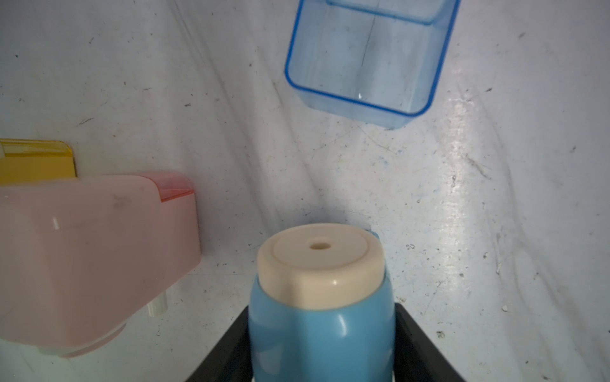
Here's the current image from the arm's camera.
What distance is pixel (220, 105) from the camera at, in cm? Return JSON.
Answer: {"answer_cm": 13.7}
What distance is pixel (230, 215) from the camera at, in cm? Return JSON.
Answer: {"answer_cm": 14.9}
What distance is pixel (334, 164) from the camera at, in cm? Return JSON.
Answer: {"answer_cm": 13.4}
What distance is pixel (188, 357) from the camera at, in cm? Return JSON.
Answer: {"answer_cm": 17.6}
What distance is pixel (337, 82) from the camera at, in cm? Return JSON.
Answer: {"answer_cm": 12.5}
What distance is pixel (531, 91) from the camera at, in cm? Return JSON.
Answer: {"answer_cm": 11.4}
